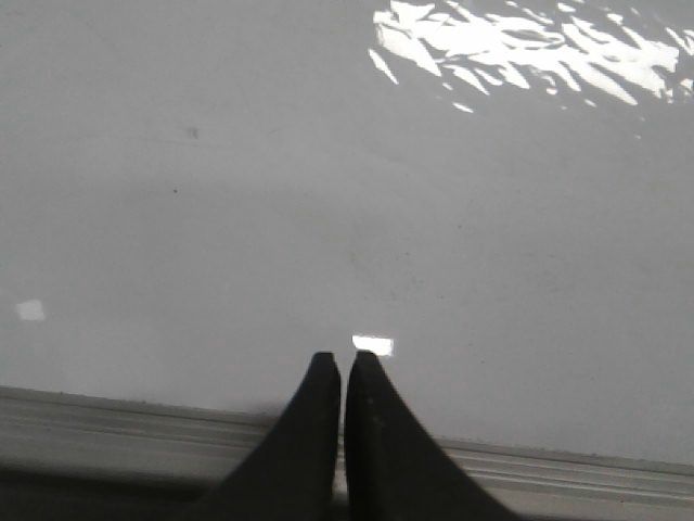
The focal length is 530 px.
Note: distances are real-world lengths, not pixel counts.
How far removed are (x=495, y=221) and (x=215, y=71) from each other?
0.10m

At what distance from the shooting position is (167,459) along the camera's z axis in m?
0.15

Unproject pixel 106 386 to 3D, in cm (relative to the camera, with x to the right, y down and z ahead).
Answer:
(-6.9, 4.3, 15.6)

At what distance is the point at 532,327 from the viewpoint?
16.0cm

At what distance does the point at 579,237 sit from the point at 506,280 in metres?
0.03

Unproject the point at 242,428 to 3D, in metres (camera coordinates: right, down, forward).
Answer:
(-0.030, 0.054, 0.155)

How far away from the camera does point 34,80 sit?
6.29 inches

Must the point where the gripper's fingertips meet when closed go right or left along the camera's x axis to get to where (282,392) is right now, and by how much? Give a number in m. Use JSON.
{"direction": "left", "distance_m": 0.019}

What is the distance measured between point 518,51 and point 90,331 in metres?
0.15

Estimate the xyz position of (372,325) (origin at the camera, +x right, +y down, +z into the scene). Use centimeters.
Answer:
(0.7, 2.6, 15.9)

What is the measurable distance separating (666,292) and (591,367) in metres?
0.03

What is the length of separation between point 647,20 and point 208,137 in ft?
0.46

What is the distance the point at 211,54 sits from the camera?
16.2 centimetres

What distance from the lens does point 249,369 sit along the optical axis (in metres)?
0.16

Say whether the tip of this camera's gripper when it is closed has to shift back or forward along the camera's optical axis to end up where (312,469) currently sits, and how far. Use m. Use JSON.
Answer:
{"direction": "back", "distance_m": 0.045}

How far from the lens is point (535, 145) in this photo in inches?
6.46

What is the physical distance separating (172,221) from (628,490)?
155mm

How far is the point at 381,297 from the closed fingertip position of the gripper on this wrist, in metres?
0.05

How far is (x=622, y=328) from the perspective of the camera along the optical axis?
16.1 cm

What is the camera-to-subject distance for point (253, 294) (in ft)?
0.52

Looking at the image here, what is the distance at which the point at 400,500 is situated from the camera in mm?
65

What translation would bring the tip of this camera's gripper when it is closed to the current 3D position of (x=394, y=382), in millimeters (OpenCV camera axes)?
(14, 9, 41)
